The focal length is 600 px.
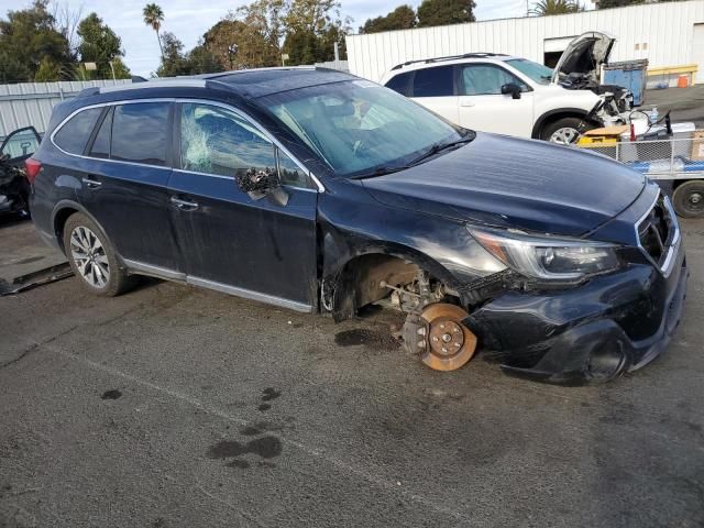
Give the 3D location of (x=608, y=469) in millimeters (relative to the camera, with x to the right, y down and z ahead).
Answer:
(1130, 902, 2621)

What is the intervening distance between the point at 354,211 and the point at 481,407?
1.28 m

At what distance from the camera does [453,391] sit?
11.0 feet

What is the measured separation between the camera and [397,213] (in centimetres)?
326

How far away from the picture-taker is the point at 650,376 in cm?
327

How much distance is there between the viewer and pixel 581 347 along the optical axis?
2891mm

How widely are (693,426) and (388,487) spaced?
1476 mm

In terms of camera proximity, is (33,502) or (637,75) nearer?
(33,502)

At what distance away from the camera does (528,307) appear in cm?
293

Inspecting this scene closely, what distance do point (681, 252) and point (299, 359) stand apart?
2416 millimetres

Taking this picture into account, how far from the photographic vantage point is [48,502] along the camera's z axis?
110 inches

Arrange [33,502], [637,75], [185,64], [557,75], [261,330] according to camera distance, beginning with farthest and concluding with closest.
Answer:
1. [185,64]
2. [637,75]
3. [557,75]
4. [261,330]
5. [33,502]

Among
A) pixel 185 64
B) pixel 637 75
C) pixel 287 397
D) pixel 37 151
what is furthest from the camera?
pixel 185 64

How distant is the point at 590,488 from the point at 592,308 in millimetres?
825

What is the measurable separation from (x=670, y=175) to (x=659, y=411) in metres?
3.81

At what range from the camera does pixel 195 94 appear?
415cm

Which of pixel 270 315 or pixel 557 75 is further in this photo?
pixel 557 75

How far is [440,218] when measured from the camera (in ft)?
10.3

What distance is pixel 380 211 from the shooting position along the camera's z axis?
332 cm

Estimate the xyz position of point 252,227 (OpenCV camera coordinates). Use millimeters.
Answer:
(-646, -239, 3869)

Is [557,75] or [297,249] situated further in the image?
[557,75]

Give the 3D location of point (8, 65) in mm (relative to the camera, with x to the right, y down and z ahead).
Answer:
(-23197, -13399, 40219)

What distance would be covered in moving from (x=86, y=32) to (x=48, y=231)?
1995 inches
